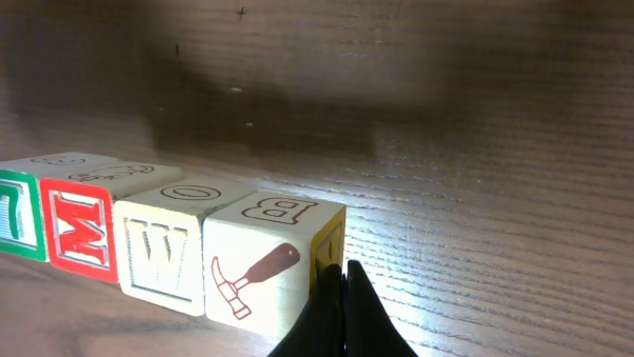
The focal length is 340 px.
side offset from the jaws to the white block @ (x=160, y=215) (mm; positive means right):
-46
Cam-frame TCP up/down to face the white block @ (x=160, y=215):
up
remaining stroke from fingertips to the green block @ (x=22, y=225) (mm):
24
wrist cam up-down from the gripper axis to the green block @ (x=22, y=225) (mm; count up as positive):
5
